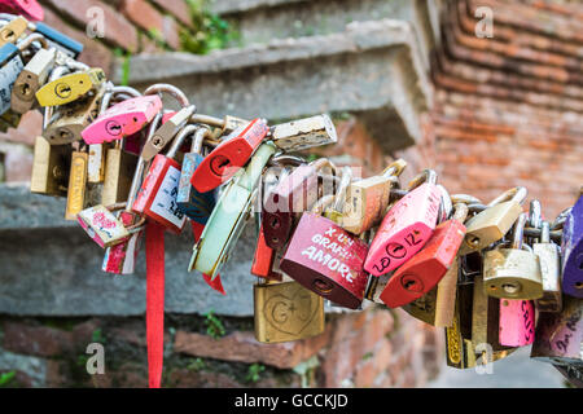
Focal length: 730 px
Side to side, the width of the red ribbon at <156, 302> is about 0.4 inches.
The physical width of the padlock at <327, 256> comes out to 1.9 inches.
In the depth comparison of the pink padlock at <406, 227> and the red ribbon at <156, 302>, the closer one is the pink padlock.
